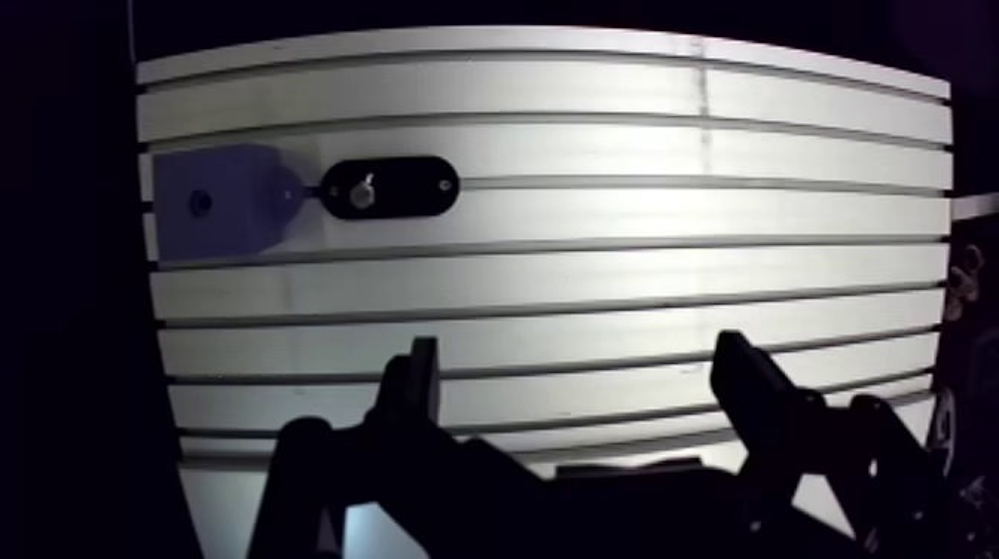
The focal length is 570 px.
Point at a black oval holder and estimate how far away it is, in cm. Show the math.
Location: (408, 188)
Edges: (309, 192), (459, 185)
Span in the image = sqrt((459 - 309)^2 + (192 - 185)^2) = 150 px
Actual span ≈ 11.6 cm
Depth = focal length * actual span / span in the image = 570 * 11.6 / 150 = 44.1 cm
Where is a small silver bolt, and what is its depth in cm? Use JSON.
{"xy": [360, 188], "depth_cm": 37.4}
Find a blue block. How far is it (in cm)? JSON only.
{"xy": [220, 202], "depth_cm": 35.2}
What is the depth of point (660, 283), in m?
0.453
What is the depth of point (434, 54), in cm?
41.5
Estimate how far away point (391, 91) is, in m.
0.413
